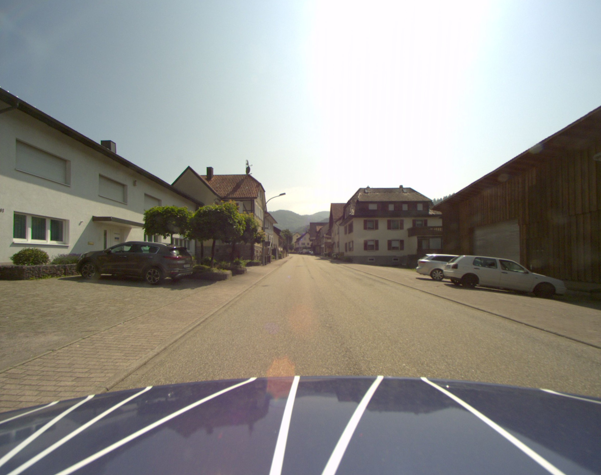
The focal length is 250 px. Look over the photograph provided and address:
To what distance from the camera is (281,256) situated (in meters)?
49.6

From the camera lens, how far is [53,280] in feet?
30.8

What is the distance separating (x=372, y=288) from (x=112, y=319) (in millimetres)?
9180

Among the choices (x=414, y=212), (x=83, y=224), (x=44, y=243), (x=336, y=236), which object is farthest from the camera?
(x=336, y=236)

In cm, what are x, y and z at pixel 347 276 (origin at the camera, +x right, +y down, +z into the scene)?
(303, 254, 1579)

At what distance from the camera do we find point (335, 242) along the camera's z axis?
58.3 metres

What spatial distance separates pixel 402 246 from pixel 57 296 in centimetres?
3624

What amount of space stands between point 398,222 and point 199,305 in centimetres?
3401

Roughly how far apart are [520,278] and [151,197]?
73.4 ft

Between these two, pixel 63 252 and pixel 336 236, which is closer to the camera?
pixel 63 252

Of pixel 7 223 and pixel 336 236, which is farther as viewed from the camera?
pixel 336 236

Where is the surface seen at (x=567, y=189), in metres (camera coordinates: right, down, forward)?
(12.26, -2.15, 11.61)

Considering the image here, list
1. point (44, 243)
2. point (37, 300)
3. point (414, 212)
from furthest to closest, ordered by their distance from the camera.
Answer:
1. point (414, 212)
2. point (44, 243)
3. point (37, 300)

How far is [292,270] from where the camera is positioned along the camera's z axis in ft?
68.8

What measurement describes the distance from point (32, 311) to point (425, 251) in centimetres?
3436

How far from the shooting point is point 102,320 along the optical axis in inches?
221

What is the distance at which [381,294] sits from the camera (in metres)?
9.35

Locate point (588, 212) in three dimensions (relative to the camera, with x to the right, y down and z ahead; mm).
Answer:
(12041, -1009, 10515)

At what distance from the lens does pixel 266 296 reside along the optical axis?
9.13 meters

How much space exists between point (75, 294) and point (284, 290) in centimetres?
704

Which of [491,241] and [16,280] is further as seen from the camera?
[491,241]

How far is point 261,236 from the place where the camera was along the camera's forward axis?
80.4 ft

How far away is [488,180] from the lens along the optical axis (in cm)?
1655
